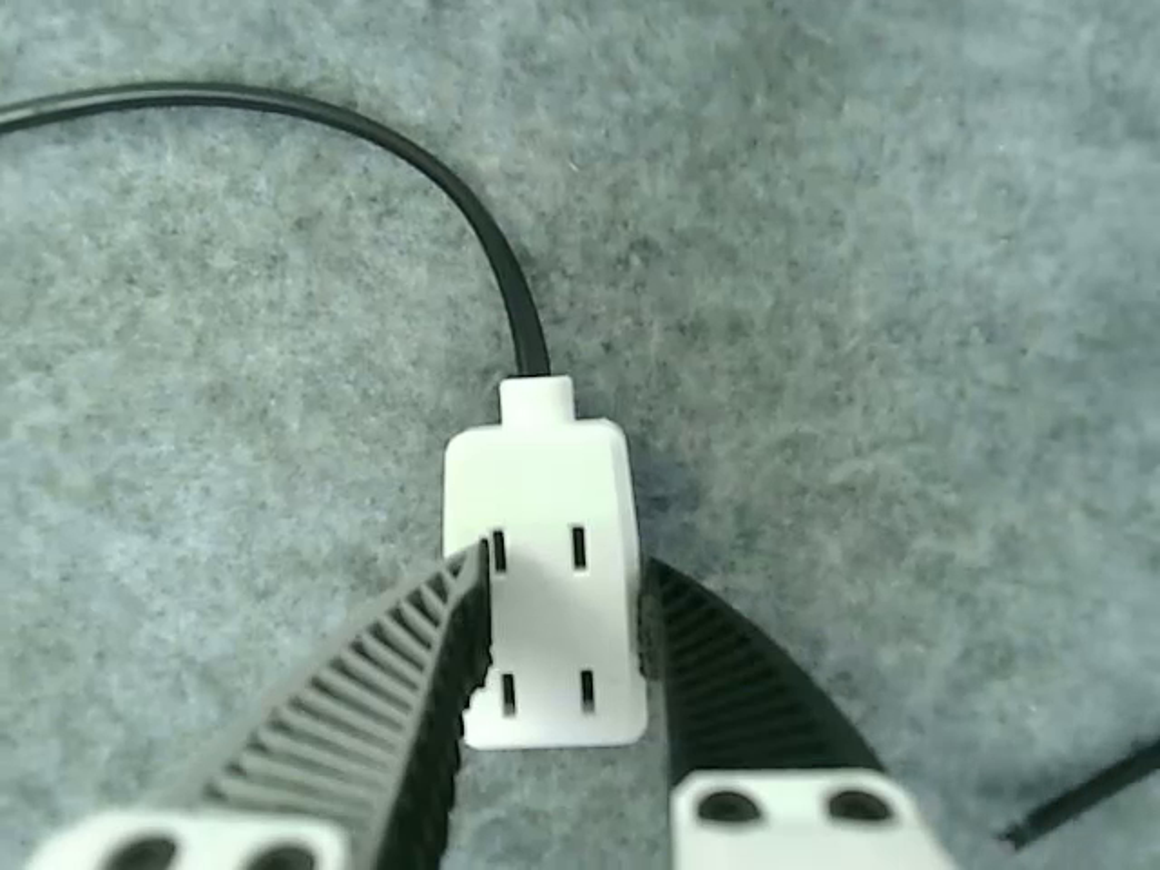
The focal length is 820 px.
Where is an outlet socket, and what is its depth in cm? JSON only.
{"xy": [546, 579], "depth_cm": 12.2}
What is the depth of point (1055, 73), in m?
0.14
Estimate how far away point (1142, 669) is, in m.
0.15
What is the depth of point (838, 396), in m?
0.14
